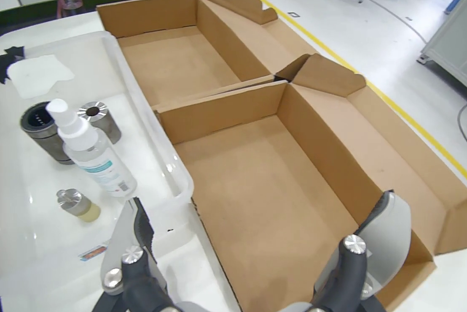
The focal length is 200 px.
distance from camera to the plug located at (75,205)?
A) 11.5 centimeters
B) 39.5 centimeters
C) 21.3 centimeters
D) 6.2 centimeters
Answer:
C)
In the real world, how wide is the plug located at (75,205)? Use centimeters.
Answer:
2.4 centimeters
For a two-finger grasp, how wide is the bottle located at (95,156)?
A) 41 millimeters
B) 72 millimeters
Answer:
A)
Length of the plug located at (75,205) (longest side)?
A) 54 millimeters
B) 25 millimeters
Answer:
A)
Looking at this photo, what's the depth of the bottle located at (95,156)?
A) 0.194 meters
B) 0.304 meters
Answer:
A)
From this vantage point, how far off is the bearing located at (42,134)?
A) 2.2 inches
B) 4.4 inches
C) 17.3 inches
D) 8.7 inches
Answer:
D)
